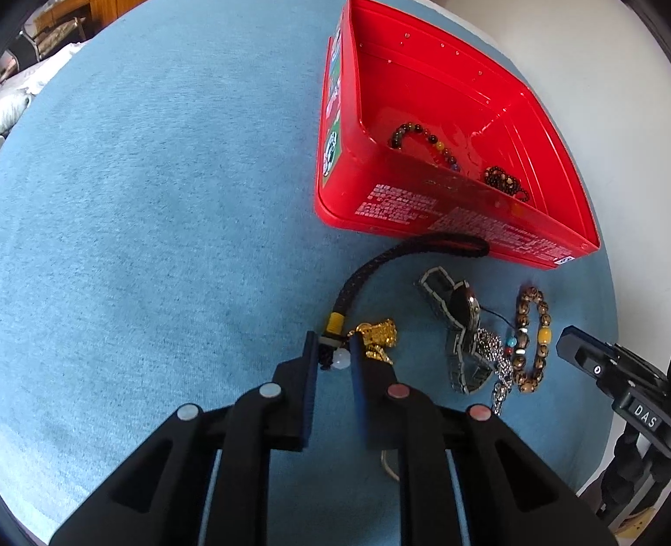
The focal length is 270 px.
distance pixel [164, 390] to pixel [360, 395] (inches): 4
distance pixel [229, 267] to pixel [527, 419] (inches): 10
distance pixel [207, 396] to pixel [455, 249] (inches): 7
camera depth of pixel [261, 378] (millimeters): 114
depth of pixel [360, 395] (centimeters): 8
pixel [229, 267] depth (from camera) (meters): 0.12
